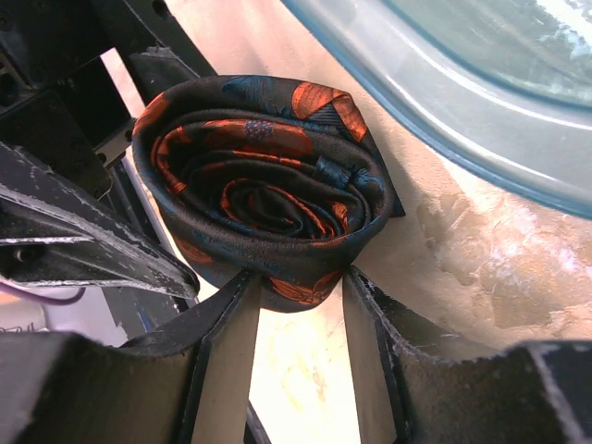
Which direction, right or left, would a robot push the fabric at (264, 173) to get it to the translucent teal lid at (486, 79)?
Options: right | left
right
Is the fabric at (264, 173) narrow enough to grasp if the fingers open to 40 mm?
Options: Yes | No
No
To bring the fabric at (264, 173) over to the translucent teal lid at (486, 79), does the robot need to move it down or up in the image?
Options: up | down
up
